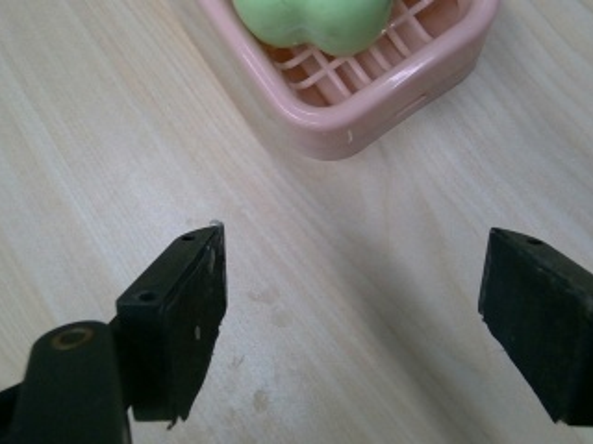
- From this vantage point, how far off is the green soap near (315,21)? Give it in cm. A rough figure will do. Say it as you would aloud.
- Twelve centimetres.
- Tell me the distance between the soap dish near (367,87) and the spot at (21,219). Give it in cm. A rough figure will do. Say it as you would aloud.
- Sixteen centimetres.
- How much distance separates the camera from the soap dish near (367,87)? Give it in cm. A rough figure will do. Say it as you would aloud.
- Thirteen centimetres.
